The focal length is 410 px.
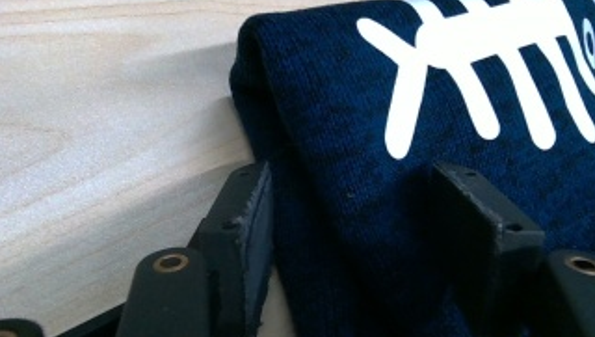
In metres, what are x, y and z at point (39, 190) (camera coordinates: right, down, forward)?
(-0.059, 0.005, 0.094)

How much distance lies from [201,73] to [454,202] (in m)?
0.081

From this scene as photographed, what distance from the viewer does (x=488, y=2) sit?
0.485ft

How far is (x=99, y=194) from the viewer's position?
0.099 m

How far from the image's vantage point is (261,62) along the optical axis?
0.312ft

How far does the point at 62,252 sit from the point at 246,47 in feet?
0.204

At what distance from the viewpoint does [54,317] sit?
0.087 metres

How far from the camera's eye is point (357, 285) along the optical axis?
94mm

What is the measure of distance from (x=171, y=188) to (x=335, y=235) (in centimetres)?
4.5

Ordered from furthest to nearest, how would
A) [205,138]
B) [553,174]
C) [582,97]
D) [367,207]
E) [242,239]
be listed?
[582,97] > [553,174] > [205,138] > [367,207] > [242,239]

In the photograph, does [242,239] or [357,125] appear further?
[357,125]

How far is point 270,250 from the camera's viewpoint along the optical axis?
9.2cm

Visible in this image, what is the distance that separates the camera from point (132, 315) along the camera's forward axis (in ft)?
0.179

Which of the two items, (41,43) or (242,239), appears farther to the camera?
(41,43)

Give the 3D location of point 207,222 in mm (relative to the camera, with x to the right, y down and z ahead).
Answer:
(-15, 9, 70)

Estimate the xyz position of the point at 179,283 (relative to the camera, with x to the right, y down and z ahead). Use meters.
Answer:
(-0.018, 0.017, 0.061)

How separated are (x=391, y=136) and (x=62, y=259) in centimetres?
8.0

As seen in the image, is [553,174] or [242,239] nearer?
[242,239]

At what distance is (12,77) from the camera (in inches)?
3.96

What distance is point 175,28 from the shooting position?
124mm

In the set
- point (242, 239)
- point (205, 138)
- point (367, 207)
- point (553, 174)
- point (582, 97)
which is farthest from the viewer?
point (582, 97)

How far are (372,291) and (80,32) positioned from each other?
10.2 centimetres

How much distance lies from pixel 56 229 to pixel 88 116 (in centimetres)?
2.9
